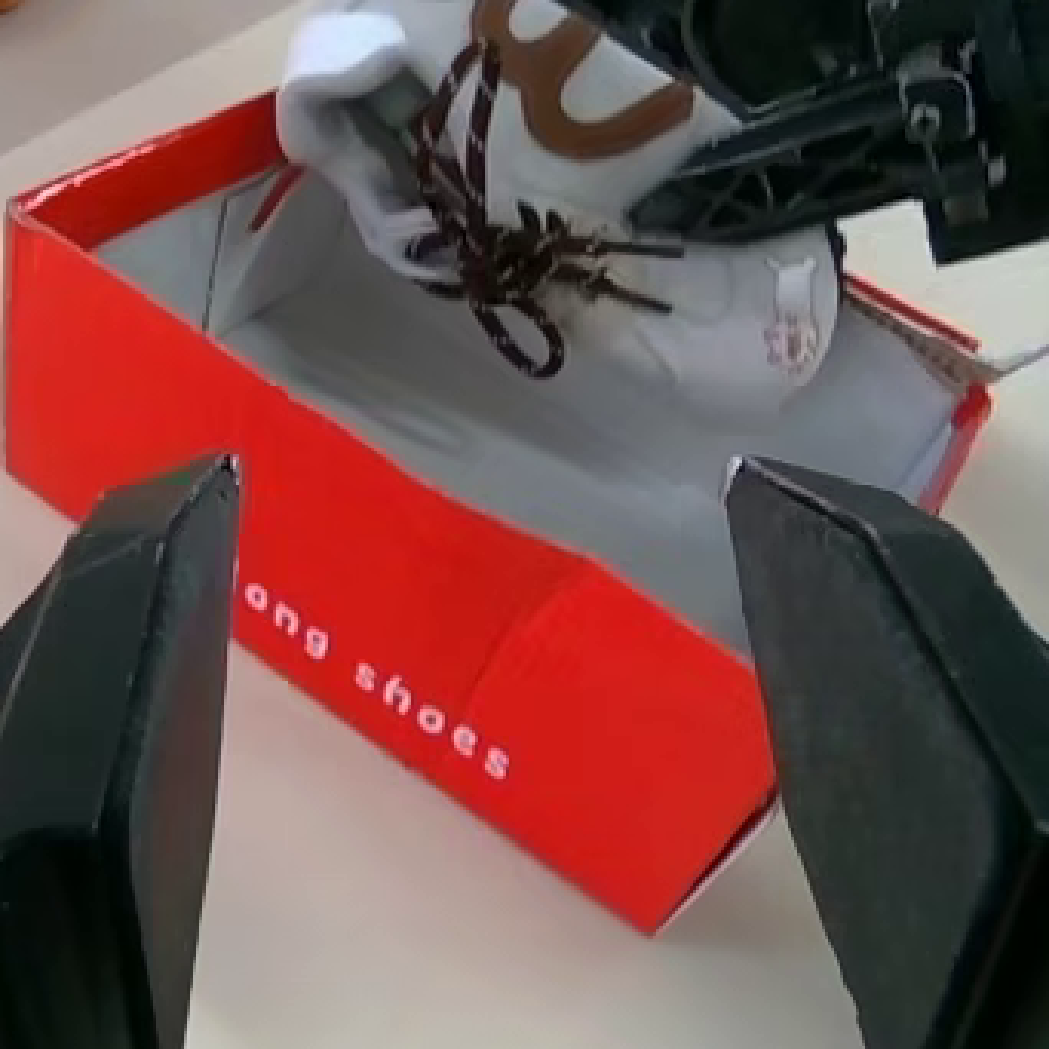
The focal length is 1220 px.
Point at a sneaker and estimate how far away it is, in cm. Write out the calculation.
Location: (492, 136)
Opposite edges: (322, 3), (804, 383)
Size in pixels = √((804 − 322)² + (383 − 3)²) = 614 px
Physical size ≈ 14.6 cm
Depth = focal length × physical size ÷ size in pixels = 1220 × 14.6 ÷ 614 = 29.0 cm
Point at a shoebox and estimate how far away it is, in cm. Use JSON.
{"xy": [486, 565], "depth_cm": 22.2}
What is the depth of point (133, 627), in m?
0.070
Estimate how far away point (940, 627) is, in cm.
6.9
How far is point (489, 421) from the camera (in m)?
0.337
